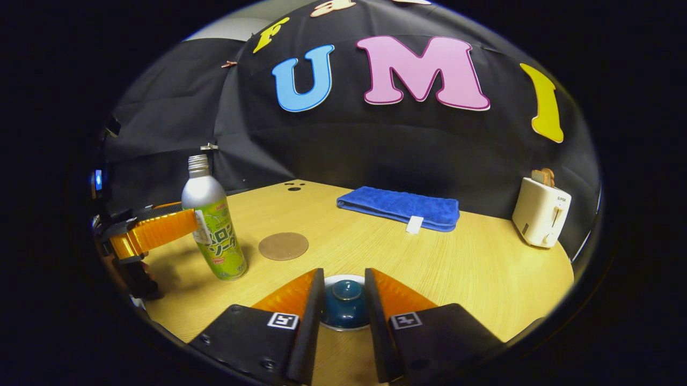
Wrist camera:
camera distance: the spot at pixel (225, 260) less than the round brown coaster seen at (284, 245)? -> Yes.
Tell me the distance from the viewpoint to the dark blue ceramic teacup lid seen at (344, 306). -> Its depth is about 11.2 cm.
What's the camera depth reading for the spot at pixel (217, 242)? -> It's about 18.5 cm away.
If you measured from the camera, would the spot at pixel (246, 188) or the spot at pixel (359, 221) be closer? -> I'd say the spot at pixel (359, 221).
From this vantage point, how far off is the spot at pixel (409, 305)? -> I'd say 8.1 cm.
